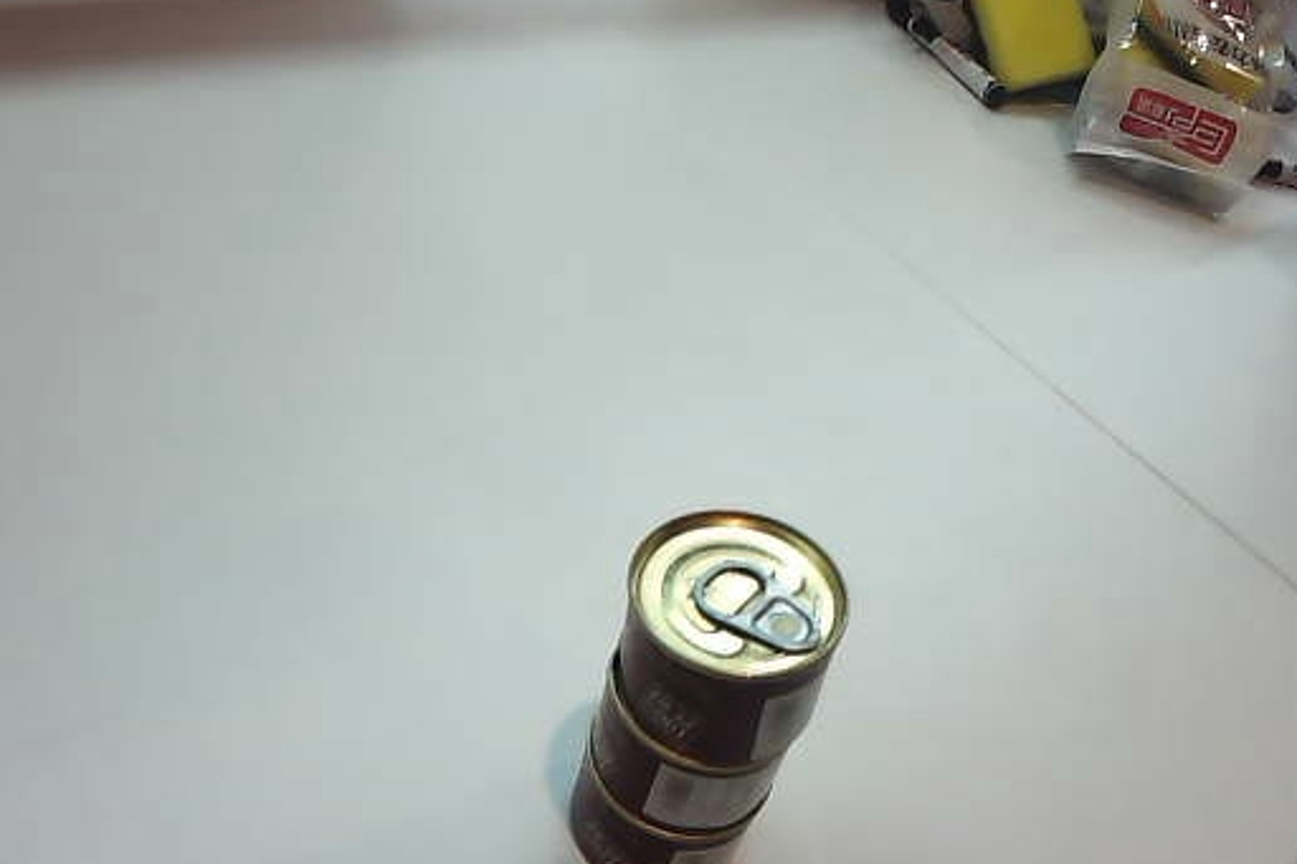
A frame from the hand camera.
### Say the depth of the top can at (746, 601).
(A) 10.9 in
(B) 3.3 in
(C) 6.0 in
(A) 10.9 in

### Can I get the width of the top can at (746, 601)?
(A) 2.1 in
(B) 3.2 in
(A) 2.1 in

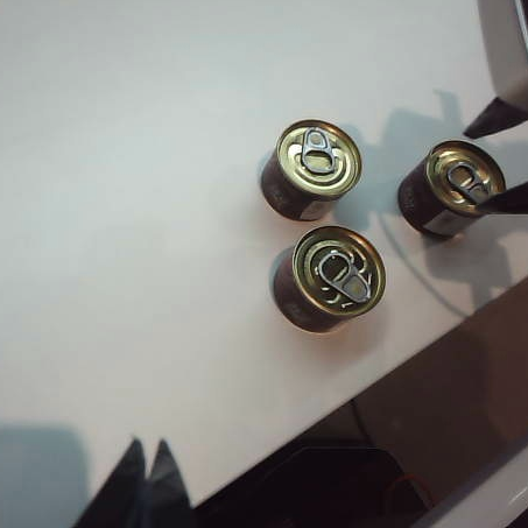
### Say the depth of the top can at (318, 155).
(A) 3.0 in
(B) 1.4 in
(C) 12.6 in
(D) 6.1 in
(C) 12.6 in

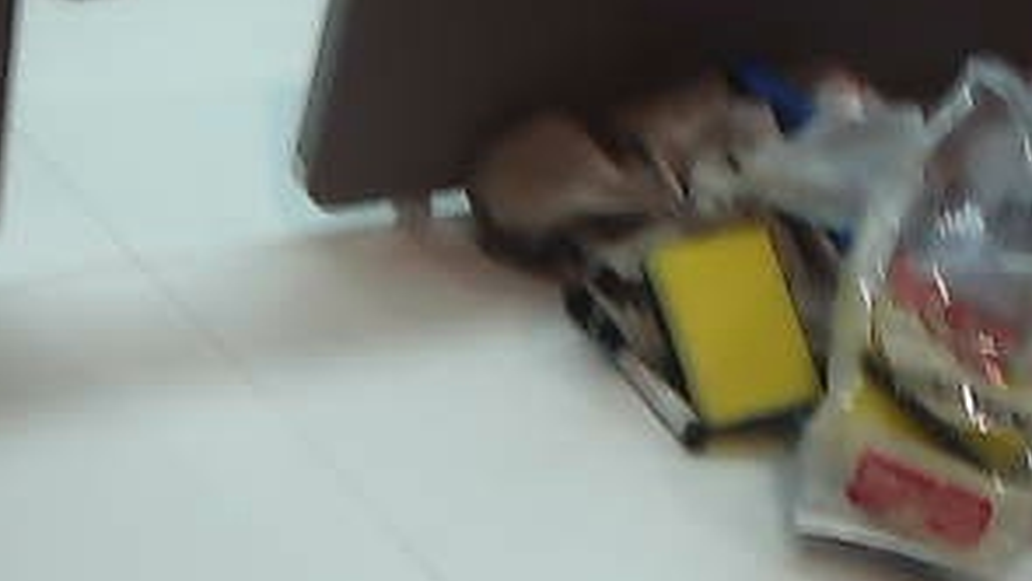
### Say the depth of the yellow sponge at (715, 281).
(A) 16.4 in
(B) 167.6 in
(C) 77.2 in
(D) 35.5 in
(D) 35.5 in

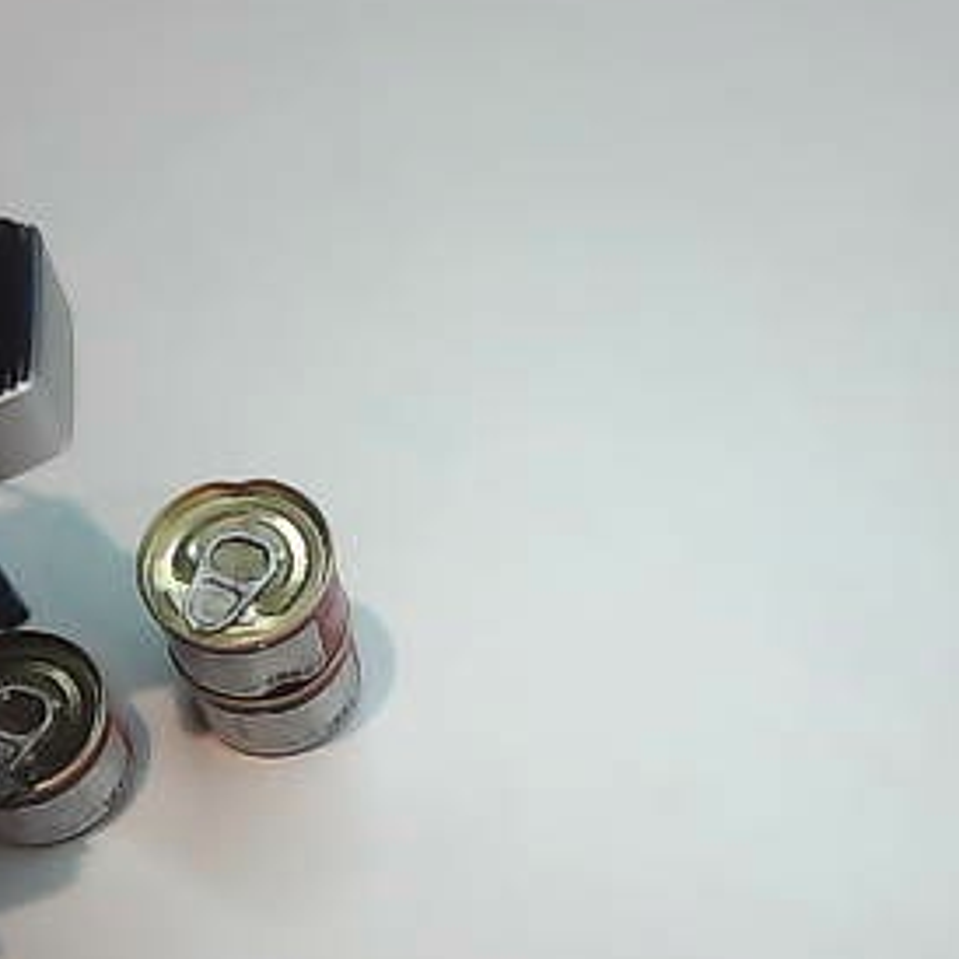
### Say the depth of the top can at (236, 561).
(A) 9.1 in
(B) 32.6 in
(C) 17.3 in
(C) 17.3 in

